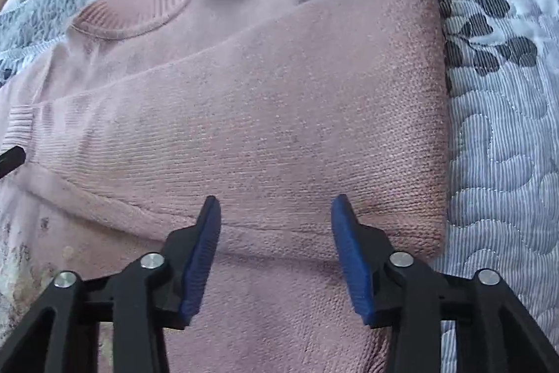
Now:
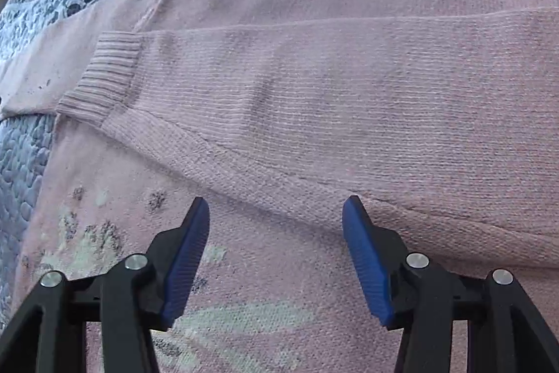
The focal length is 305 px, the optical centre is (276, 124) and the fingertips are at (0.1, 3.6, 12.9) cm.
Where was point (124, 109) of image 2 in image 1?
[27, 164]
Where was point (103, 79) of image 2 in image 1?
[14, 143]
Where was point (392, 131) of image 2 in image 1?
[146, 156]
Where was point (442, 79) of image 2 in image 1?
[178, 110]
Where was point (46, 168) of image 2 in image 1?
out of view
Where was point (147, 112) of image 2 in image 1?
[39, 164]
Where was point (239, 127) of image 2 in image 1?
[75, 166]
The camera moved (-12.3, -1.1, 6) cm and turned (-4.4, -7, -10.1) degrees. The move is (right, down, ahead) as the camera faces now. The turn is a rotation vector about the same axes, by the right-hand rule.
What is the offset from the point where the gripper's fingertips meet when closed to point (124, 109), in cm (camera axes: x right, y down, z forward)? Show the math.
Match in image 1: (27, 164)
Lens distortion: too large to triangulate
Depth by eye ≈ 22.1 cm
Right of the camera ≈ -12.1 cm
Down from the camera ≈ -1.2 cm
Offset = (right, down, depth) − fingertips = (-12.1, -1.2, 22.1) − (0.1, 3.6, 12.9) = (-12.2, -4.8, 9.2) cm
Is that point where the fingertips would close? no
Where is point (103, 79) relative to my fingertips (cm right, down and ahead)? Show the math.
Match in image 1: (14, 143)
Lens distortion: too large to triangulate
Depth by eye ≈ 24.2 cm
Right of the camera ≈ -15.7 cm
Down from the camera ≈ -4.1 cm
Offset = (right, down, depth) − fingertips = (-15.7, -4.1, 24.2) − (0.1, 3.6, 12.9) = (-15.8, -7.7, 11.3) cm
Is that point where the fingertips would close? no
